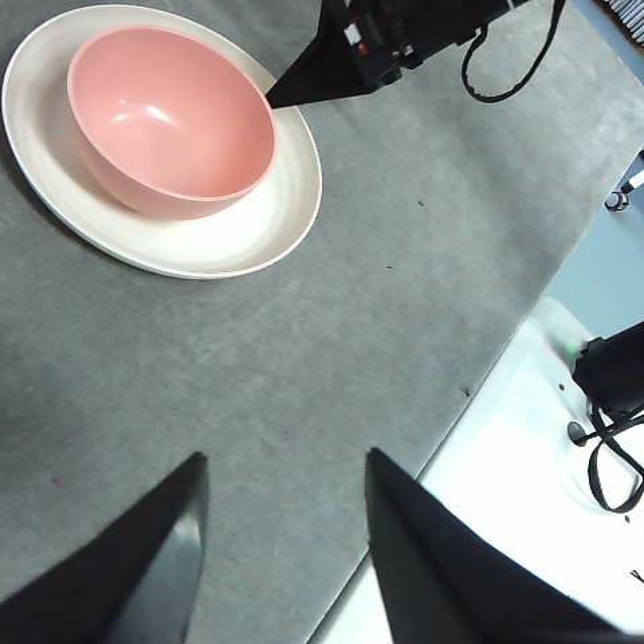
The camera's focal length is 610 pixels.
Question: Estimate how far the stand seen at (641, 388) sits to the left or right of the gripper tips. (Unit: m) Round it.
Answer: right: 0.27 m

Question: How far does the hand have to reach forward to get level with the stand seen at (641, 388)? (Unit: m) Round it.
Answer: 0.32 m

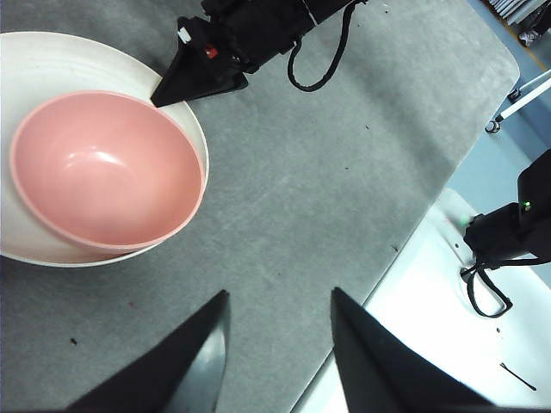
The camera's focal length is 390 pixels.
Question: Estimate how far the white plate seen at (52, 56) sits to the left or right of the gripper tips. (Unit: m) Round it.
Answer: left: 0.18 m

Question: How far does the hand have to reach forward to get level with the red bowl seen at (104, 172)? (Unit: m) Round it.
Answer: 0.20 m

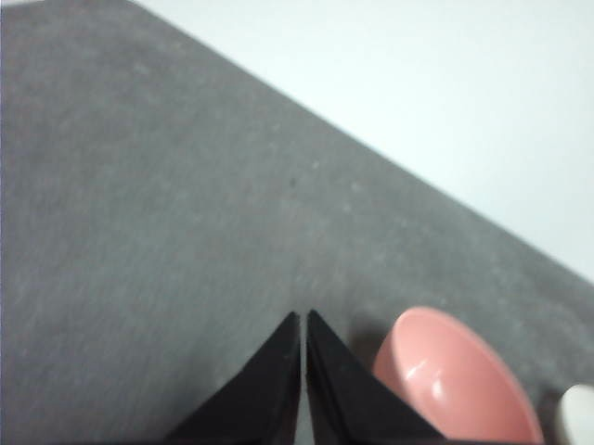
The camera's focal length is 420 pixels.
Question: Estimate how far the bowl seen at (456, 382) sits to the left or right of the gripper tips. (Unit: m) Round it.
Answer: right: 0.12 m

Question: How far does the hand have to reach forward to get level with the bowl seen at (456, 382)? (Unit: m) Round it.
Answer: 0.16 m

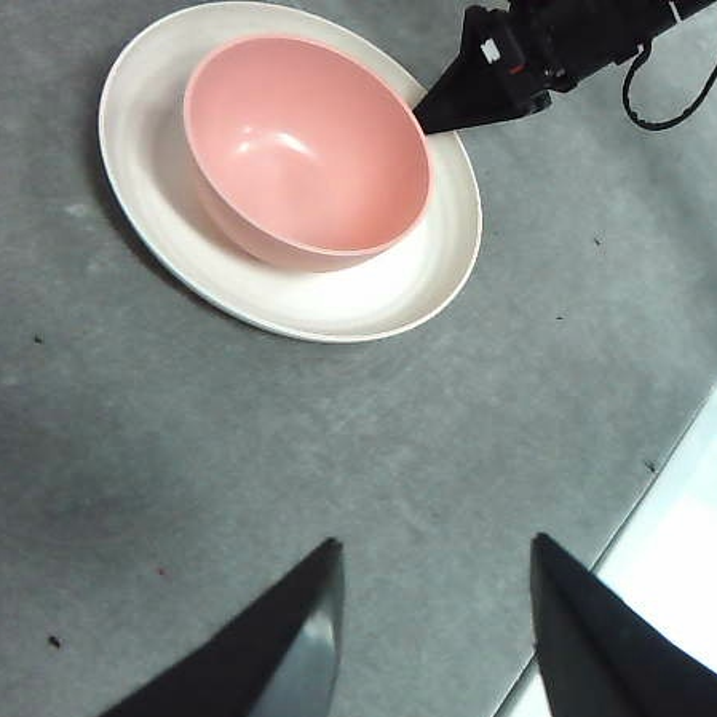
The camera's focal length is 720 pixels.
Question: Estimate how far the bowl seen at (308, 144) sits to the left or right of the gripper tips. (Unit: m) Round it.
Answer: left: 0.08 m

Question: How far does the hand have to reach forward to get level with the bowl? (Unit: m) Round it.
Answer: 0.33 m

